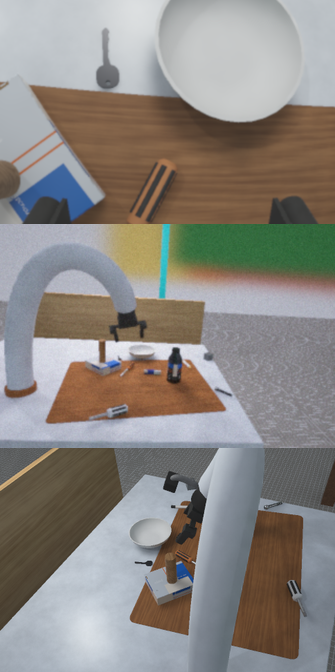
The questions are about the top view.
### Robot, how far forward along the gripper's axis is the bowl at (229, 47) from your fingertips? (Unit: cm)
Looks like 18 cm.

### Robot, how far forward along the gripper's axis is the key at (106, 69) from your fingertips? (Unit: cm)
Looks like 15 cm.

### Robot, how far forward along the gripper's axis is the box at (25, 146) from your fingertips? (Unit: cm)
Looks like 9 cm.

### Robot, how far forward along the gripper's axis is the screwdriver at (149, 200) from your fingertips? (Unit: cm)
Looks like 10 cm.

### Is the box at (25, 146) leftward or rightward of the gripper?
For the box at (25, 146), it's left.

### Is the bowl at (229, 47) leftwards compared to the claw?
no

